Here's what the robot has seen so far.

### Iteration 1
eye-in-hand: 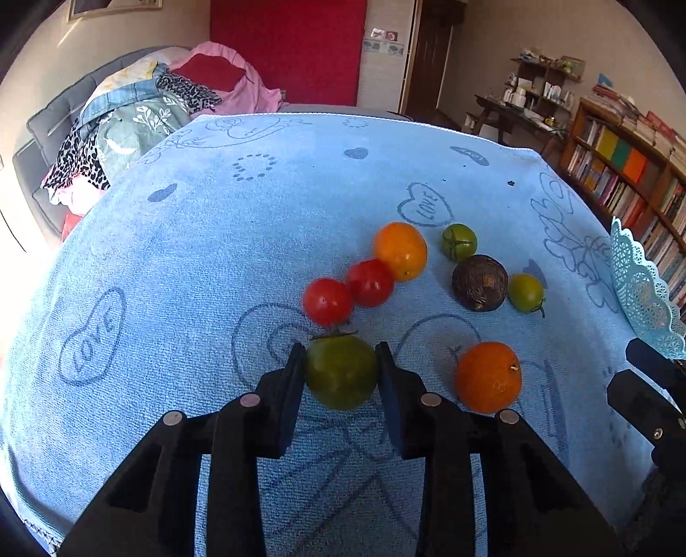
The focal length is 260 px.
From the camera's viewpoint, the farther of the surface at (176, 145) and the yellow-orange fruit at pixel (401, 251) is the surface at (176, 145).

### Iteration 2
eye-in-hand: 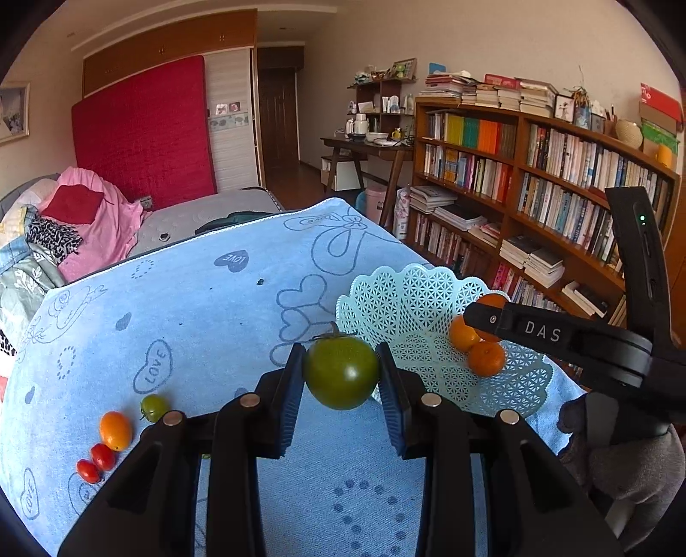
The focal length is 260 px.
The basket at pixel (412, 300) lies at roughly 12 inches from the camera.
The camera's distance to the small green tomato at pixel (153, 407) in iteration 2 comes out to 7 inches.
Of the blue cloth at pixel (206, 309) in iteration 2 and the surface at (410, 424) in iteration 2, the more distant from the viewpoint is the blue cloth at pixel (206, 309) in iteration 2.

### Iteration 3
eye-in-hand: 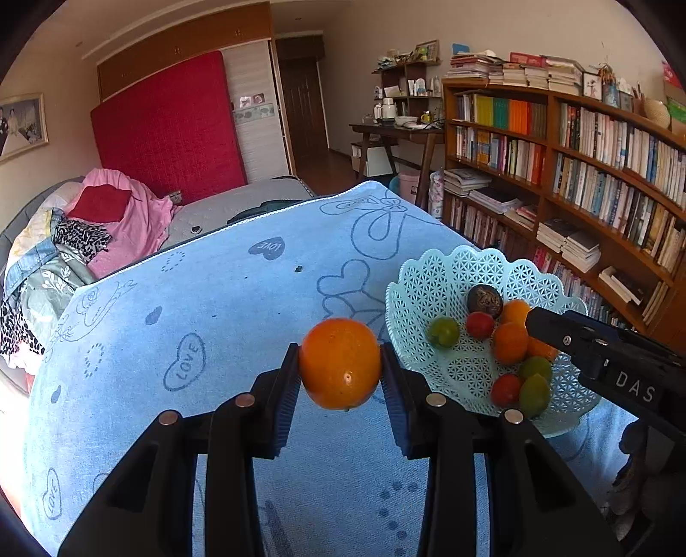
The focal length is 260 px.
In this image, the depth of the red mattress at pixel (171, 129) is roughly 82 inches.
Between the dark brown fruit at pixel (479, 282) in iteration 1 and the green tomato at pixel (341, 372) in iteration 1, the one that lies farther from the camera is the dark brown fruit.
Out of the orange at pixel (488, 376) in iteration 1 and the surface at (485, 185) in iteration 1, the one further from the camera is the surface at (485, 185) in iteration 1.
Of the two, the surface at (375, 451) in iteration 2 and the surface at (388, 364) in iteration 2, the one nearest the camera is the surface at (388, 364) in iteration 2.
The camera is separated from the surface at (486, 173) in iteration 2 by 48 inches.
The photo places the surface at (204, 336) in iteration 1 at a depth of 5 inches.
